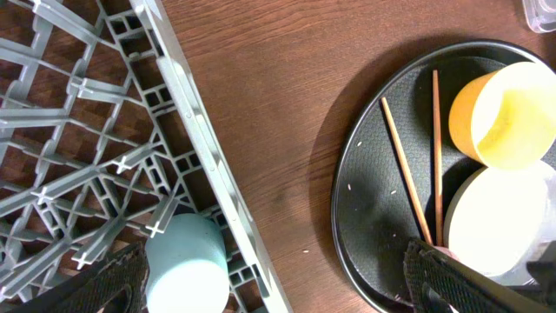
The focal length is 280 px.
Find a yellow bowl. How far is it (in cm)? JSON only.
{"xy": [502, 111], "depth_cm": 35.0}
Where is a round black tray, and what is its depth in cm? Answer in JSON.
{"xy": [373, 218], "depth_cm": 34.4}
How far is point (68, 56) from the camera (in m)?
0.253
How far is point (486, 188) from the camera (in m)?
0.369
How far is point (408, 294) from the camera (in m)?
0.371
